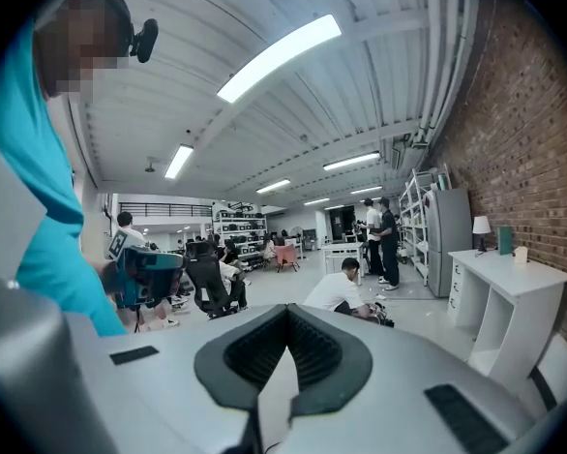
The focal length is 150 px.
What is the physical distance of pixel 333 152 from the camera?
2710 mm

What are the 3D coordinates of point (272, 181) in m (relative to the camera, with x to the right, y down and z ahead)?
(-0.312, -1.273, 4.023)

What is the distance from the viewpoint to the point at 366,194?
16.302ft

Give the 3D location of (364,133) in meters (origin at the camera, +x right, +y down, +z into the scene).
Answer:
(1.494, -1.784, 2.297)

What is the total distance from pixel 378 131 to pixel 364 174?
2380mm

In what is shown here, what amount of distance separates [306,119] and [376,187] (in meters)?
4.119

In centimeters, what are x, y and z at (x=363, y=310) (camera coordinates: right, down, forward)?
(69.3, 72.0, 106.5)

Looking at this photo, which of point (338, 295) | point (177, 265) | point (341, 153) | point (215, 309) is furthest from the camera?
point (341, 153)

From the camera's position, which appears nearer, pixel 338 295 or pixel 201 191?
pixel 338 295

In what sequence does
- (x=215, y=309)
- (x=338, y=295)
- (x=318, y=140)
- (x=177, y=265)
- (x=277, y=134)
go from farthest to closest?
(x=318, y=140)
(x=277, y=134)
(x=215, y=309)
(x=338, y=295)
(x=177, y=265)

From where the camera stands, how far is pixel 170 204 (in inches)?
161.15

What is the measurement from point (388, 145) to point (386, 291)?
10.074ft

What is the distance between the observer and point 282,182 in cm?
368.5

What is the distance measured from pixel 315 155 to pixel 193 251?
2.853 meters

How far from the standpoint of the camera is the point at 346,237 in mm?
4784

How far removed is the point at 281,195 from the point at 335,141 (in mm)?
2628

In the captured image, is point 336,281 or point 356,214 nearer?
point 336,281

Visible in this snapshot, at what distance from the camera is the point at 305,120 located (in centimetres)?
206.0

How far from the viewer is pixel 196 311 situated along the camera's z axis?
2.062 meters

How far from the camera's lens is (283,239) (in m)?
4.253

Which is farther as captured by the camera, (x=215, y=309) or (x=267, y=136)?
(x=267, y=136)

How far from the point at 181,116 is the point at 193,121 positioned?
18.3cm

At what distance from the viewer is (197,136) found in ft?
6.592
